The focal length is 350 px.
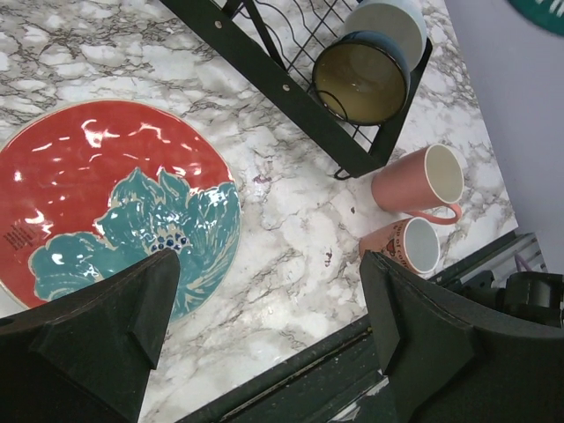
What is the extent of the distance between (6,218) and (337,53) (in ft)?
1.251

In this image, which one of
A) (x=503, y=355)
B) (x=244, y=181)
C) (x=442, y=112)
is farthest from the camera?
(x=442, y=112)

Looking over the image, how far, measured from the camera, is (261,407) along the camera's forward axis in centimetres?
36.9

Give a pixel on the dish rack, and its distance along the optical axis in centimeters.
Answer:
(264, 75), 38.8 centimeters

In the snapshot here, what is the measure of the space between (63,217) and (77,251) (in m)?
0.032

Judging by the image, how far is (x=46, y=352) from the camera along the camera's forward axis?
0.067m

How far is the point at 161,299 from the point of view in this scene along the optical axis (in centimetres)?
12.8

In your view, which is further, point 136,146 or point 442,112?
point 442,112

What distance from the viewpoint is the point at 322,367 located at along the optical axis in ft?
1.372

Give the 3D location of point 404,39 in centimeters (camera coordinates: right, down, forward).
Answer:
(15.7, -23.4, 45.3)

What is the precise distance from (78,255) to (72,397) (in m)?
0.255

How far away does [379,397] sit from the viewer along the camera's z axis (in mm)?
449

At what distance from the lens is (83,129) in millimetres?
307

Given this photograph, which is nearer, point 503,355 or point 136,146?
point 503,355

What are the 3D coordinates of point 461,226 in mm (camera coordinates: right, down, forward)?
(321, 19, 625)

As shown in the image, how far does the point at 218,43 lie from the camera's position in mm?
380

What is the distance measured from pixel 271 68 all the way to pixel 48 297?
0.302 metres

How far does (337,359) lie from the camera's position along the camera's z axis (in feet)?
1.415
